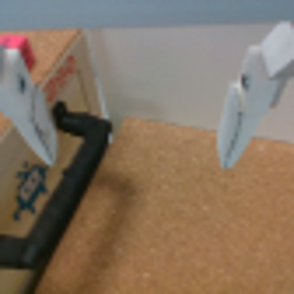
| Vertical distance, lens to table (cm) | 51 |
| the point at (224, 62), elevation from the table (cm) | 15 |
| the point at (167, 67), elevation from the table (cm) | 13 |
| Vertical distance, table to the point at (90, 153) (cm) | 16 |
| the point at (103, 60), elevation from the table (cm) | 13 |
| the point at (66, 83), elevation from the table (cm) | 19 |
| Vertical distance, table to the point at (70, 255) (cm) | 0 |
